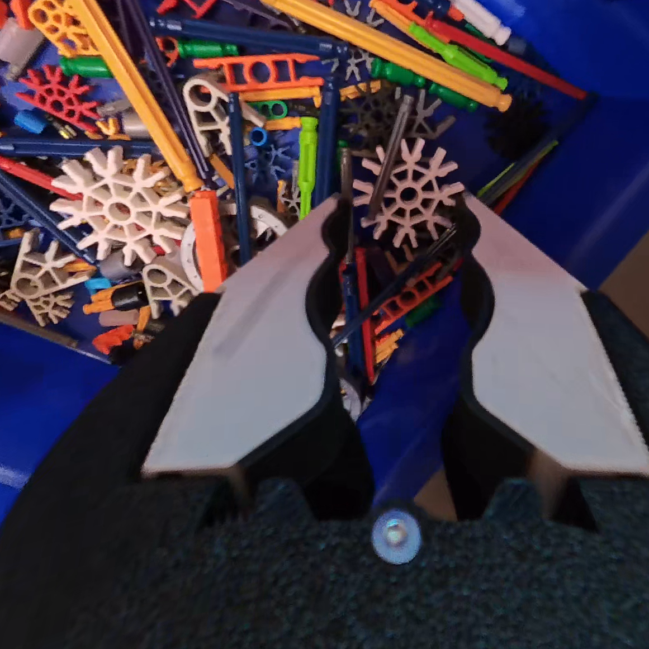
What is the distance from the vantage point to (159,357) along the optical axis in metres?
0.087

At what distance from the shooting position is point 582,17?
9.2cm

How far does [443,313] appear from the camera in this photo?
16.8cm

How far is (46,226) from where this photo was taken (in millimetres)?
159

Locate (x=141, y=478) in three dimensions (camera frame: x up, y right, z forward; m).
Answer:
(-0.019, -0.023, 0.071)

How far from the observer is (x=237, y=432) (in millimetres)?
74

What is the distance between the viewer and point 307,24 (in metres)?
0.126

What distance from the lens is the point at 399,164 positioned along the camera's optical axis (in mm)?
141

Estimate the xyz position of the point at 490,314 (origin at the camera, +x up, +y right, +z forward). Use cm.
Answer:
(0.2, 3.3, 8.5)

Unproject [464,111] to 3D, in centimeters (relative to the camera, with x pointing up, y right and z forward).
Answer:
(7.4, 4.9, 13.9)

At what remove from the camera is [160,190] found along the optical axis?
0.155 metres

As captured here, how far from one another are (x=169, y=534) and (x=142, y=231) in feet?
0.381

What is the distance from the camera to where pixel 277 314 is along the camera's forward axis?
0.302 ft

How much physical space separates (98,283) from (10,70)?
70 mm
